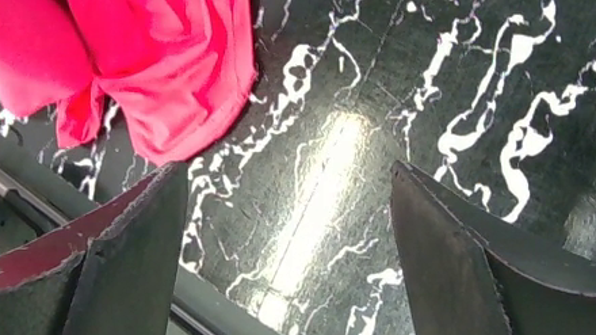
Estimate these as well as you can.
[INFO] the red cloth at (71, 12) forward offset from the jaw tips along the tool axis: 19.3 centimetres
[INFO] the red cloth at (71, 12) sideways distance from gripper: 14.4 centimetres left
